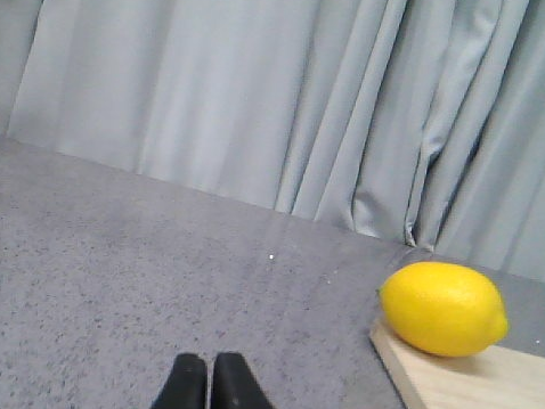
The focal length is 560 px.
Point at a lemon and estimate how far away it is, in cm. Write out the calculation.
Location: (445, 308)
Endpoints: (443, 263), (443, 356)
Size in pixels = 356 - 263 = 93 px
Physical size ≈ 6.6 cm
Distance = focal length × physical size / size in pixels = 560 × 6.6 / 93 = 39.7 cm
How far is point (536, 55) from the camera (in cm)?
71.6
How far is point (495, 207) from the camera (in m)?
0.805
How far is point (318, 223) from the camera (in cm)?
79.1
